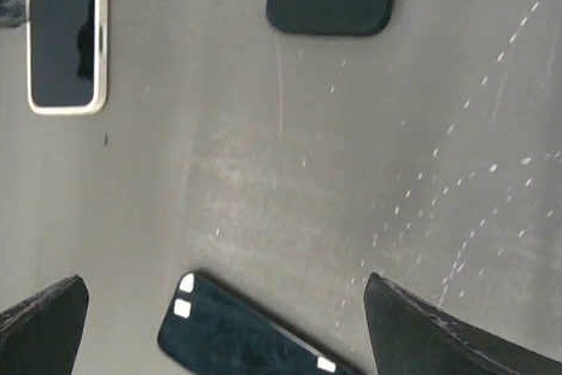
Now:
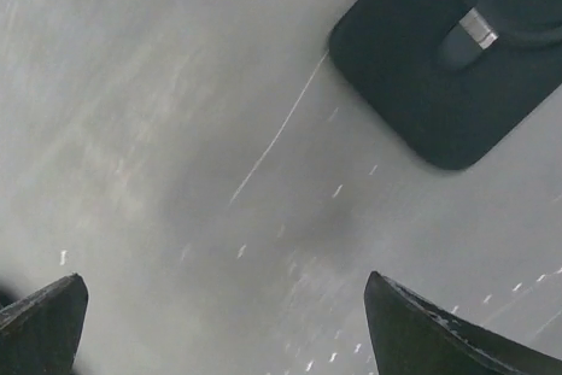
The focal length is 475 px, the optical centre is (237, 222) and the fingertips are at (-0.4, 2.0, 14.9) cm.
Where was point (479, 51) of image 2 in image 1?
out of view
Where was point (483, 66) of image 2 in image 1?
out of view
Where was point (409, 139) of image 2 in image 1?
[347, 32]
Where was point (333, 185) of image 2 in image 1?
[329, 87]
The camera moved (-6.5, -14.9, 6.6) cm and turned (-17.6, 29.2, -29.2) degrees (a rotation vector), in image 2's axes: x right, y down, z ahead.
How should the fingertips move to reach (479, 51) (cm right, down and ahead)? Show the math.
Same point in image 1: out of view, so can't triangulate
Depth ≈ 16.8 cm
Right of the camera ≈ 8.7 cm
Down from the camera ≈ -6.1 cm
Offset = (right, down, depth) - fingertips = (8.7, -6.1, 16.8) - (-0.4, 2.0, 14.9) = (9.1, -8.1, 1.9) cm
Would closing now pinch that exact spot? no
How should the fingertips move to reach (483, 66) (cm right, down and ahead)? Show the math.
Same point in image 1: out of view, so can't triangulate
Depth ≈ 16.9 cm
Right of the camera ≈ 8.9 cm
Down from the camera ≈ -5.6 cm
Offset = (right, down, depth) - fingertips = (8.9, -5.6, 16.9) - (-0.4, 2.0, 14.9) = (9.3, -7.6, 2.0) cm
Would closing now pinch that exact spot? no
